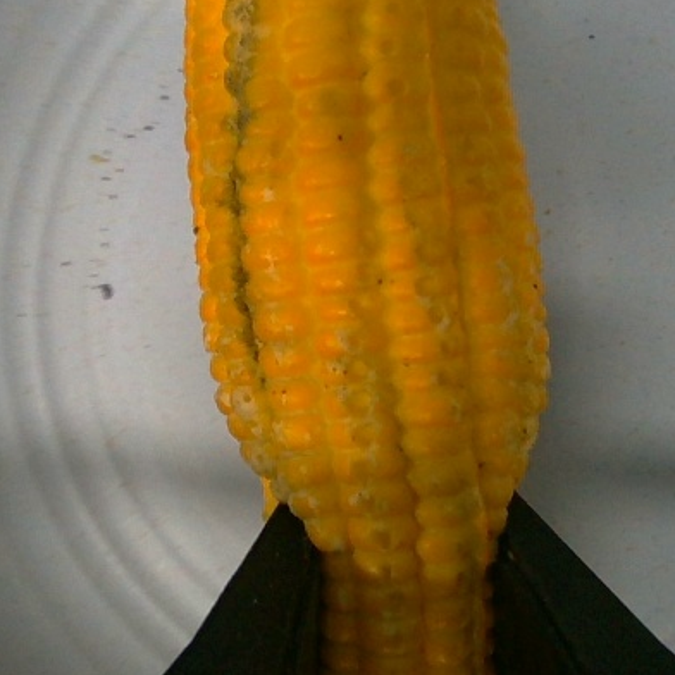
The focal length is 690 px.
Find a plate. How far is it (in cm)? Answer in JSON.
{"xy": [73, 500], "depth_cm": 13.8}
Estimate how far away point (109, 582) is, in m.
0.136
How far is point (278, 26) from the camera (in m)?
0.077
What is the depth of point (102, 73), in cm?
13.4
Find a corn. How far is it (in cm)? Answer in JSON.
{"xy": [367, 245], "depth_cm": 7.5}
